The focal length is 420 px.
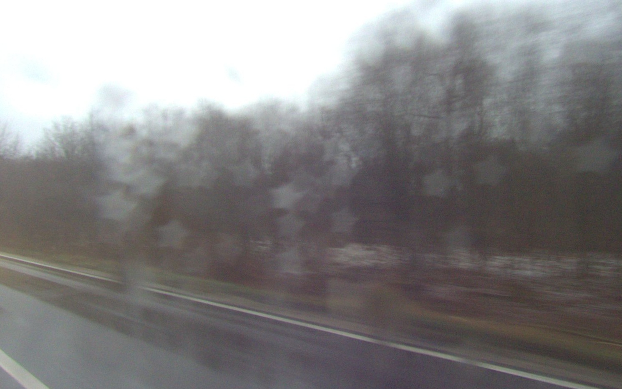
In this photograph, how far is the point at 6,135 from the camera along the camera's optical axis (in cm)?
5145

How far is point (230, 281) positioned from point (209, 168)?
988cm

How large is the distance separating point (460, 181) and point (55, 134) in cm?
4465

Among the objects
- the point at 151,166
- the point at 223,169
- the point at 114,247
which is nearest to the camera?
the point at 114,247

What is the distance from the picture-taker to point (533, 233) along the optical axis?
57.7 ft

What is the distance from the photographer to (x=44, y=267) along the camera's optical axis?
13.4 metres

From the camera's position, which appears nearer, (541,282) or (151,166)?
(541,282)

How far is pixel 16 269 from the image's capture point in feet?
42.7

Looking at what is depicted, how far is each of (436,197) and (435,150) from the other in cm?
222

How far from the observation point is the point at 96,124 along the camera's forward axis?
116 ft

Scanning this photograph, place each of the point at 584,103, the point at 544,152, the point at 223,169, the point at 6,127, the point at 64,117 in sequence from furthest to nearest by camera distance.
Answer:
the point at 6,127 > the point at 64,117 > the point at 223,169 > the point at 544,152 > the point at 584,103

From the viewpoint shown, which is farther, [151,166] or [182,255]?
[151,166]

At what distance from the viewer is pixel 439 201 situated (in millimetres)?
14432

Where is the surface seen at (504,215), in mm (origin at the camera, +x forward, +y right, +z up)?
(20251, 9477, -1029)

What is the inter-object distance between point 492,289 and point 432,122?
28.1 ft

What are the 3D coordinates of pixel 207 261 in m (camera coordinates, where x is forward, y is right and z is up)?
(16.88, -4.21, -2.63)

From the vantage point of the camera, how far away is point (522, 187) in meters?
15.2

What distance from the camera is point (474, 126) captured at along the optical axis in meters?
13.6

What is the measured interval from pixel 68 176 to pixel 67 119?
18590 millimetres

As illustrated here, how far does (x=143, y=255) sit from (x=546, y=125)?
1763cm

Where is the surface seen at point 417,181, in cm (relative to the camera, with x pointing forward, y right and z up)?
(1389, 356, 40)

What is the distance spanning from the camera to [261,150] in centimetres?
2415

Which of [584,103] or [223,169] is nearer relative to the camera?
[584,103]
